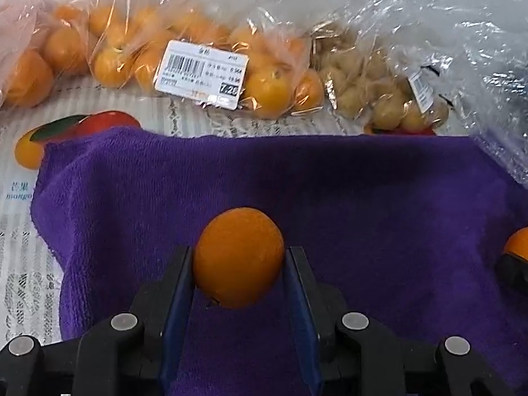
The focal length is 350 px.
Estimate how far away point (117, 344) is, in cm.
6.9
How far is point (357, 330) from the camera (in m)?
0.07
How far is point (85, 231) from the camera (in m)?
0.13
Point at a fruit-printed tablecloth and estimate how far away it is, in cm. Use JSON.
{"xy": [28, 289], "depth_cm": 14.2}
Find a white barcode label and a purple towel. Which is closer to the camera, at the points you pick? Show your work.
White barcode label: at (203, 73), depth ≈ 22.2 cm
Purple towel: at (356, 206), depth ≈ 20.1 cm
Comparison: 20.1 < 22.2
Closer: purple towel
